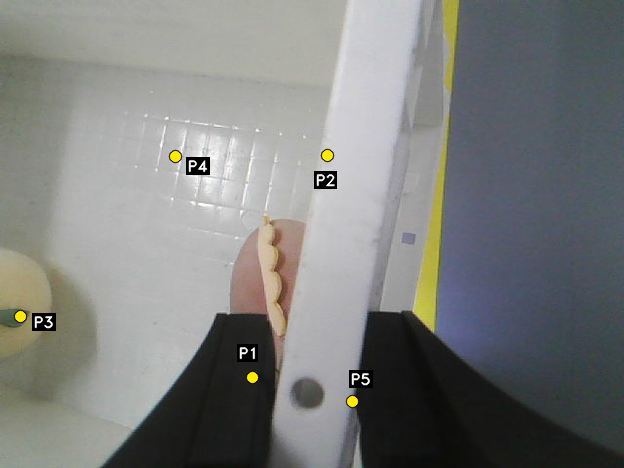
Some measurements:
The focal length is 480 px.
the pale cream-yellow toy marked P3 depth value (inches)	14.6
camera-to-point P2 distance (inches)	3.3
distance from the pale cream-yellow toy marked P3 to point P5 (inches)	14.7
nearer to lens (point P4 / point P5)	point P5
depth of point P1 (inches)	3.5
